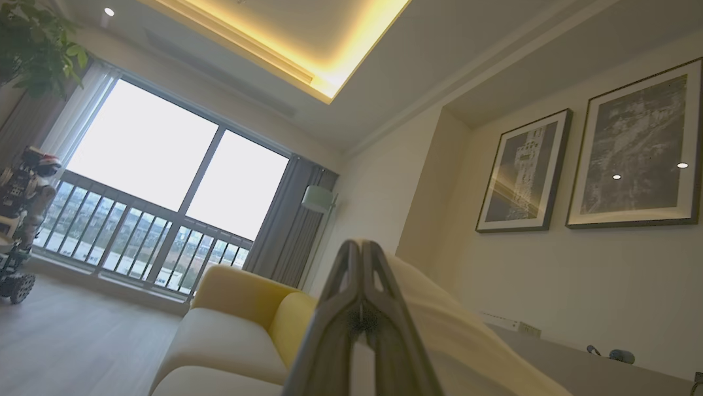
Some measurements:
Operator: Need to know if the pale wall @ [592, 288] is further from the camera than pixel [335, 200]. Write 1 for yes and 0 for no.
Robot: 0
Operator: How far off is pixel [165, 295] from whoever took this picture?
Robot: approximately 319.7 cm
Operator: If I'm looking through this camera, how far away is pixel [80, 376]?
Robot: approximately 141.9 cm
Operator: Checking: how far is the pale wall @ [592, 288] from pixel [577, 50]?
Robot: approximately 105.5 cm
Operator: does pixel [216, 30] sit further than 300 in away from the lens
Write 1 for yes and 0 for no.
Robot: 0
